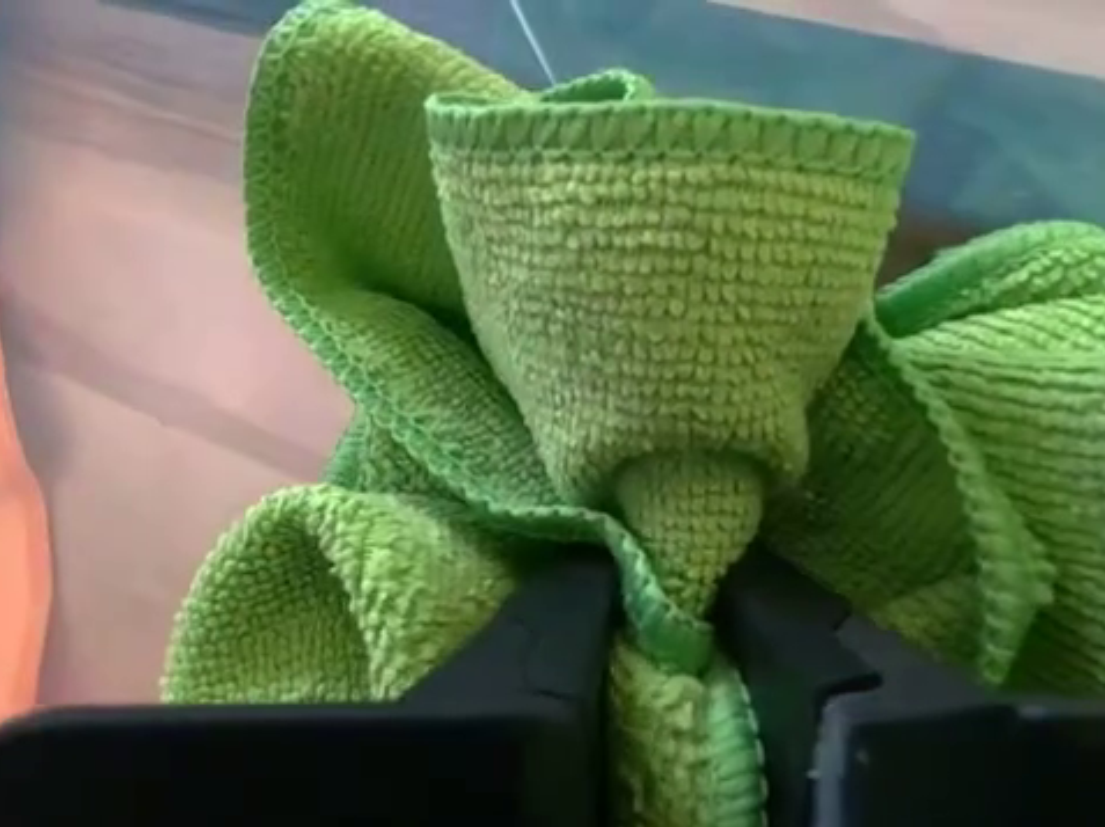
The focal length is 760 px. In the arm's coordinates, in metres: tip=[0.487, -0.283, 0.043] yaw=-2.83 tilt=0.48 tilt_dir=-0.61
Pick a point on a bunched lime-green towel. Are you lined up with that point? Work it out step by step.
Bunched lime-green towel: pixel (672, 348)
Spot straight below the gripper: (661, 547)
Gap right in the image: about 0.007 m
Gap up in the image: about 0.025 m
Image right, in the arm's axes = (cos(yaw), sin(yaw)) = (cos(-2.83), sin(-2.83)) = (-0.952, -0.307)
Image up, in the arm's axes = (-sin(yaw), cos(yaw)) = (0.307, -0.952)
Move = gap right * image right + gap up * image up = 0.007 * (-0.952, -0.307) + 0.025 * (0.307, -0.952) = (0.001, -0.026) m
Goal = tip + move = (0.487, -0.283) + (0.001, -0.026) = (0.488, -0.309) m
Distance to move = sqrt(0.001^2 + (-0.026)^2) = 0.026 m
Lined up (within 0.02 m)? 0.026 >= 0.02, so no
